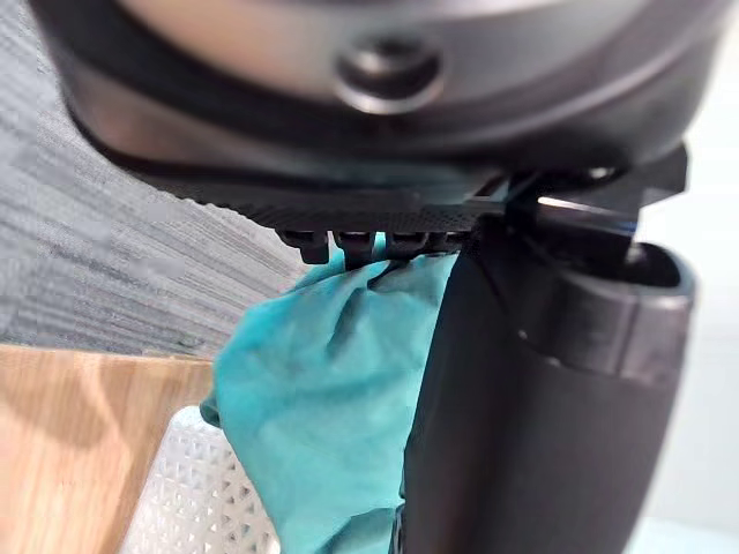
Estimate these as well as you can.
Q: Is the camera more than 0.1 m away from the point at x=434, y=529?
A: no
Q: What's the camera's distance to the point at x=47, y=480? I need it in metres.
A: ~0.178 m
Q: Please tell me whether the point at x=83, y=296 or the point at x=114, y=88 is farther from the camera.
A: the point at x=83, y=296
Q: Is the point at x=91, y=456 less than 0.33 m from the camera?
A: yes
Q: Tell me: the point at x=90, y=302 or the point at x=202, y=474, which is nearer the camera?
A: the point at x=202, y=474
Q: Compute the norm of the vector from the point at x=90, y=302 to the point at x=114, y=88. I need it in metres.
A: ~0.663 m
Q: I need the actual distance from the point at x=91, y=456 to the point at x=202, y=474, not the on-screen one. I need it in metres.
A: ~0.065 m
